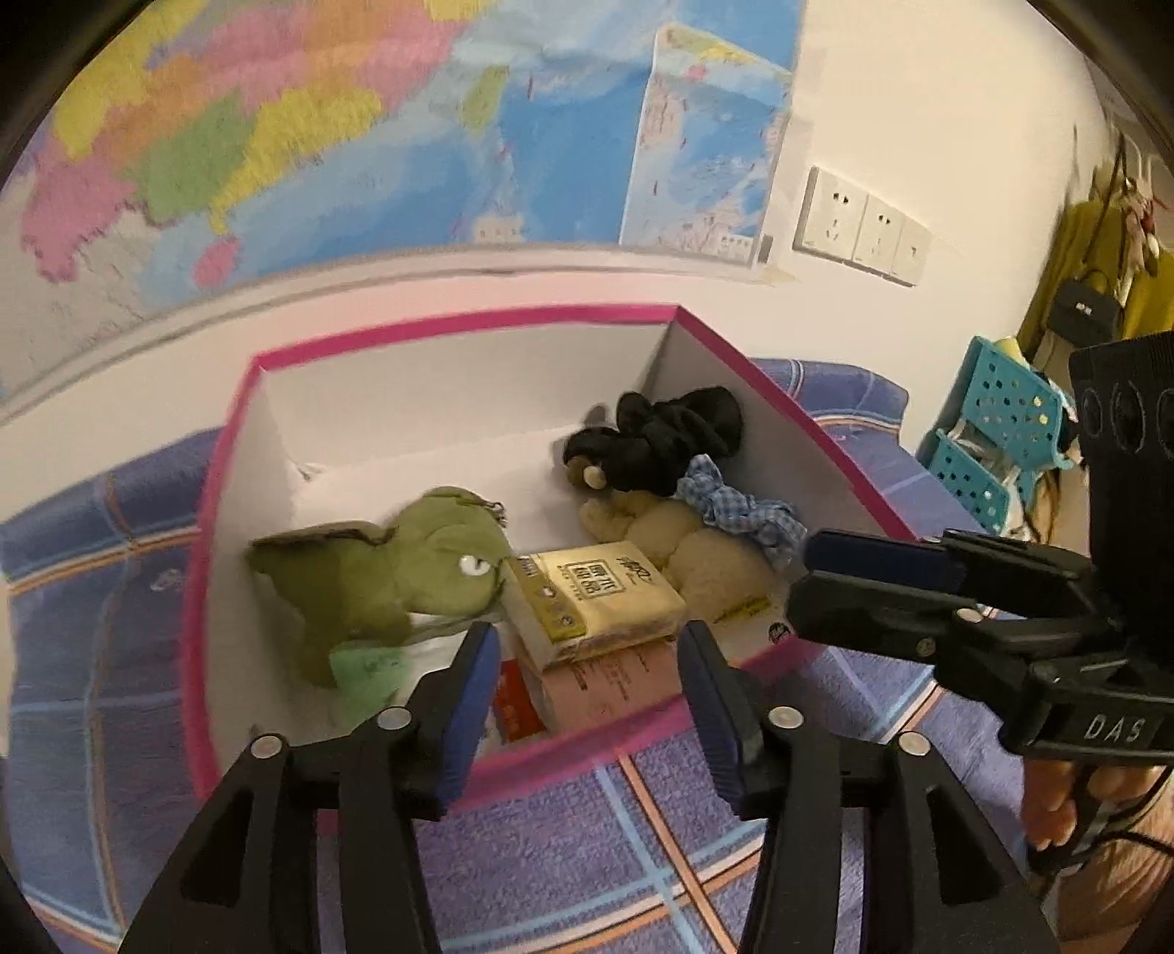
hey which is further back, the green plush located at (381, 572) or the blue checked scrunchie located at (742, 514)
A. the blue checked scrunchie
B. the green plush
A. the blue checked scrunchie

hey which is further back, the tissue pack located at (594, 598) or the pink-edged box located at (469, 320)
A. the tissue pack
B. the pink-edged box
B. the pink-edged box

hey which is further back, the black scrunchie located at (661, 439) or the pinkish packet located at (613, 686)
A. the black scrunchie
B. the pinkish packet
A. the black scrunchie

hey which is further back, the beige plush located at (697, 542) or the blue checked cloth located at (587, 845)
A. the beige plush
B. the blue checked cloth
A. the beige plush

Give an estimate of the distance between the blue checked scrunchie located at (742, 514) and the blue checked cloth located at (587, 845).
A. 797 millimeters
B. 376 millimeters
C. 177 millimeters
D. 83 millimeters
C. 177 millimeters

